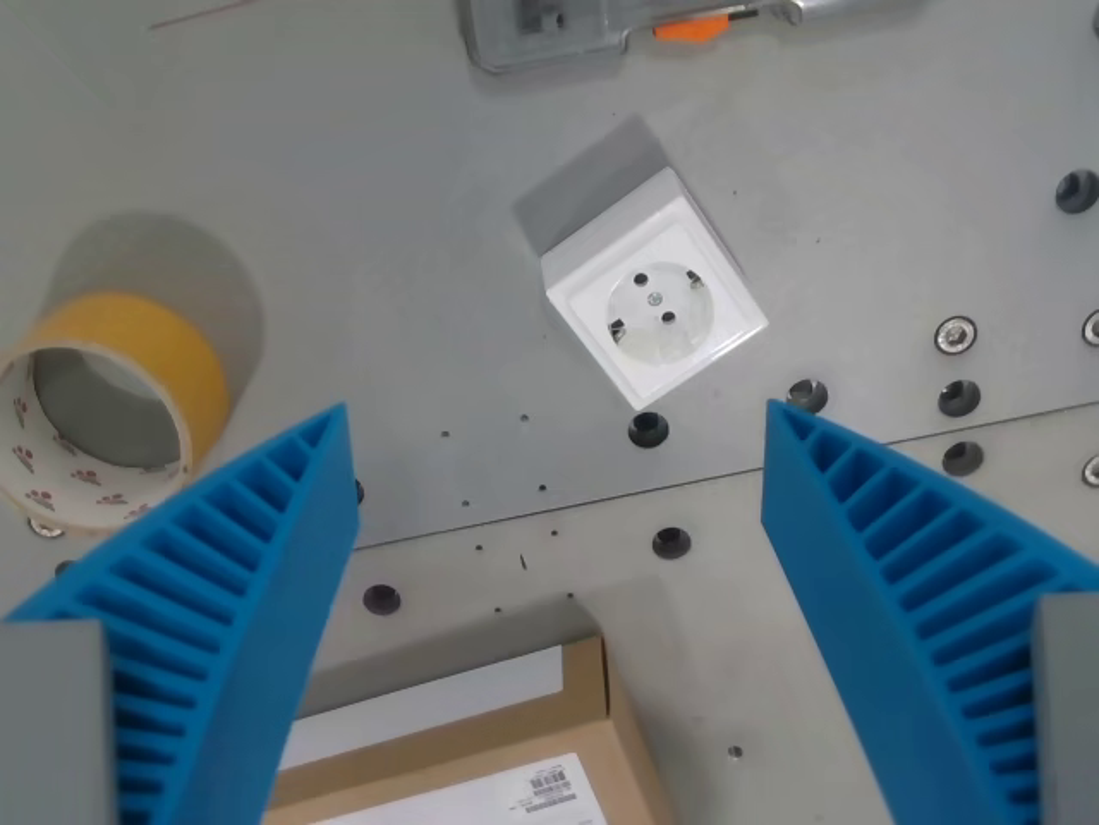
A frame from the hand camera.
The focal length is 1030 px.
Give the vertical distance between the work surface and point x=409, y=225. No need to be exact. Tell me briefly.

It's 0 centimetres up.

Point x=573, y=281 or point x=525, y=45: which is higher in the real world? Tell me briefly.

Point x=573, y=281 is higher.

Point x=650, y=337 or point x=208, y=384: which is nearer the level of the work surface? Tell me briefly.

It's point x=208, y=384.

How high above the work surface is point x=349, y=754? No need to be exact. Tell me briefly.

Its height is 4 centimetres.

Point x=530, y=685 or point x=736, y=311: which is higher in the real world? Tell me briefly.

It's point x=736, y=311.

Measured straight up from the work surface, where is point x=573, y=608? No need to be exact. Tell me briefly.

Its height is 0 centimetres.

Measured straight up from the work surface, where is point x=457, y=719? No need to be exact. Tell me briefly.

Its height is 4 centimetres.

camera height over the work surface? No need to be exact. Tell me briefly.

It's 41 centimetres up.

